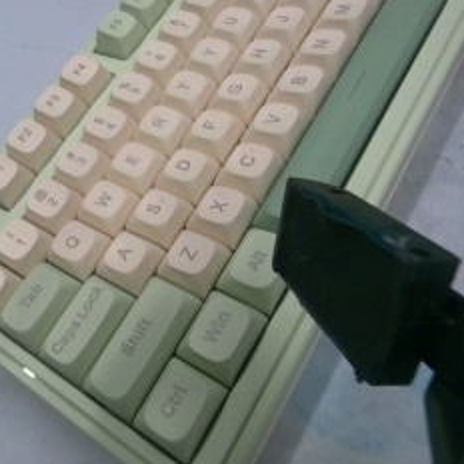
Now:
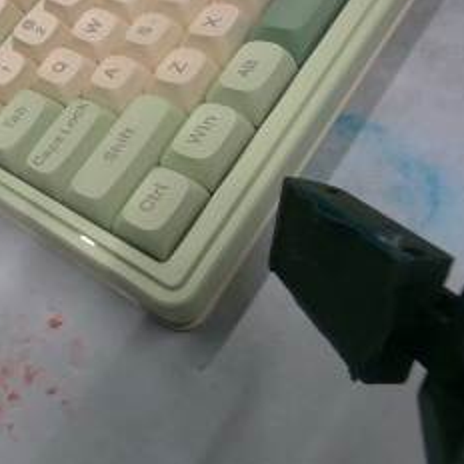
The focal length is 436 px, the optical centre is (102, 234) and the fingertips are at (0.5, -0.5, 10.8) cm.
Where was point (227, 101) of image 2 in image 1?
[239, 293]
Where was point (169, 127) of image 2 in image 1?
[184, 316]
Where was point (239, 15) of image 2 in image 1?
[244, 200]
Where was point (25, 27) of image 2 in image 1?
[37, 197]
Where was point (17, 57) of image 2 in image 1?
[30, 229]
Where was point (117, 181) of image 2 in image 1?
[135, 380]
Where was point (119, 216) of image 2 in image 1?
[139, 415]
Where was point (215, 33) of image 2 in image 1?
[223, 219]
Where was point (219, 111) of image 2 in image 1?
[232, 306]
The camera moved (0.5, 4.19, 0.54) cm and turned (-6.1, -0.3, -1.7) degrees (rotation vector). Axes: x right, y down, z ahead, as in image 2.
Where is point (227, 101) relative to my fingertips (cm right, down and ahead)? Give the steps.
Match in image 1: (239, 293)
Lens distortion: small
Without the rotation = (239, 293) rotated by (6.1, 0.3, 1.7) degrees = (239, 250)
Disparity in y = 250 − 101 = 149 px
Pixels from centre = 250 − 234 = 16 px
Depth = (focal length × move down − pixels from centre × move ahead) / disparity = (436 × 4.19 − 16 × 0.54) / 149 = (1826.84 − 8.64) / 149 = 1818.2 / 149 = 12.2 cm
Right of the camera = (x − centre x) × depth / focal length = (227 − 102) × 12.2 / 436 = 3.5 cm
Down from the camera = (y − centre y) × depth / focal length = (101 − 234) × 12.2 / 436 = -3.7 cm
From the fingertips = (right, down, depth) − fingertips = (3.5, -3.7, 12.2) − (0.5, -0.5, 10.8) = (3.0, -3.2, 1.4) cm
Between the fingers? no
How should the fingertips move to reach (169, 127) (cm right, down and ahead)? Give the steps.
Match in image 1: (184, 316)
Lens distortion: small
Without the rotation = (184, 316) rotated by (6.1, 0.3, 1.7) degrees = (183, 271)
Disparity in y = 271 − 127 = 144 px
Pixels from centre = 271 − 234 = 37 px
Depth = (focal length × move down − pixels from centre × move ahead) / disparity = (436 × 4.19 − 37 × 0.54) / 144 = (1826.84 − 19.98) / 144 = 1806.86 / 144 = 12.5 cm
Right of the camera = (x − centre x) × depth / focal length = (169 − 102) × 12.5 / 436 = 1.9 cm
Down from the camera = (y − centre y) × depth / focal length = (127 − 234) × 12.5 / 436 = -3.1 cm
From the fingertips = (right, down, depth) − fingertips = (1.9, -3.1, 12.5) − (0.5, -0.5, 10.8) = (1.4, -2.6, 1.7) cm
Between the fingers? no
